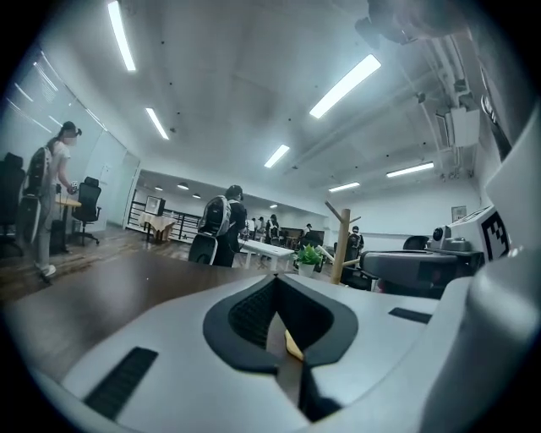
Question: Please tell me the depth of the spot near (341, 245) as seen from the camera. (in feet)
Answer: ~0.8 feet

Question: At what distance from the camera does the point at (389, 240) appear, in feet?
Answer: ~11.5 feet

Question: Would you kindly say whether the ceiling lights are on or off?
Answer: They are on.

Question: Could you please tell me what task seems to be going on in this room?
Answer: People wearing backpack-like gear seem to be working at tables around the room.

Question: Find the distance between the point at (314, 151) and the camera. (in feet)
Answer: ~11.6 feet

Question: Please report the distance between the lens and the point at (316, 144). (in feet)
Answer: ~11.0 feet

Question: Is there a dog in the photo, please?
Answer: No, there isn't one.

